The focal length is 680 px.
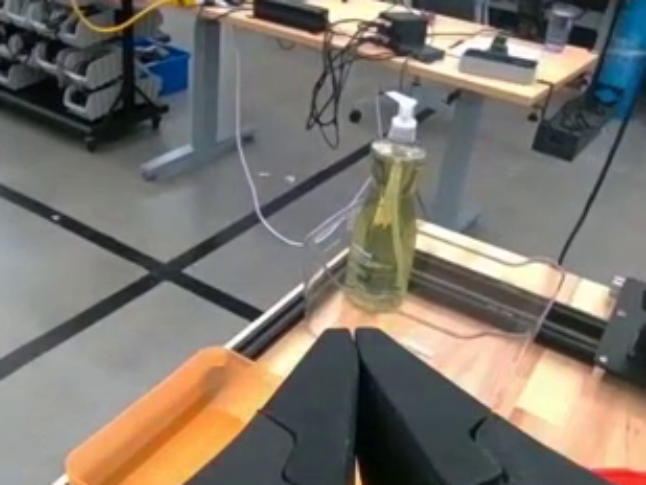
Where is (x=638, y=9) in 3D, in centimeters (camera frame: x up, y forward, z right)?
(132.4, 389.9, 178.8)

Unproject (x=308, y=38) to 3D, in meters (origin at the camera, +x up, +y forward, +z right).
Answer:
(0.650, 2.162, -0.049)

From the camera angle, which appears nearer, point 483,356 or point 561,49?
point 483,356

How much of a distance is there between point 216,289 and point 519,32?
1.37 meters

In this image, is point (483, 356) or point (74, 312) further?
point (74, 312)

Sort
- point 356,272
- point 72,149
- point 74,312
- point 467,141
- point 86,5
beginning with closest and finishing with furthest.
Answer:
point 356,272, point 74,312, point 467,141, point 86,5, point 72,149

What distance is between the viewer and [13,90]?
10.475ft

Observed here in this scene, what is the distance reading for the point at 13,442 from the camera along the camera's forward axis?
5.289 feet

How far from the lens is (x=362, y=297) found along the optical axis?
0.77 meters

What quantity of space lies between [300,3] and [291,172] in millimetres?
936

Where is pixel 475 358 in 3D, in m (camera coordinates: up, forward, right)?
(-0.128, 0.750, 0.167)

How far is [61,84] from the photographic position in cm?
302.2

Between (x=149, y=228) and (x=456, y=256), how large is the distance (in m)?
1.83

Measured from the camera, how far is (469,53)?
6.652 ft

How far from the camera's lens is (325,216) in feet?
9.10

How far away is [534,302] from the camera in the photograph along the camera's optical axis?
0.84 meters

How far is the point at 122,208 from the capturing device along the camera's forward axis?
2.65 m

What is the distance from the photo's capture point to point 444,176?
8.498 feet

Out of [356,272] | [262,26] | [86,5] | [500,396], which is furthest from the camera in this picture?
[86,5]

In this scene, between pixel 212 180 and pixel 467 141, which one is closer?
pixel 467 141

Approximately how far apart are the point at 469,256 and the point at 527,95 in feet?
3.63

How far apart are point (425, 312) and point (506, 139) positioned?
122.52 inches

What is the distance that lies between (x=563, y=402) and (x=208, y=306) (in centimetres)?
158.5
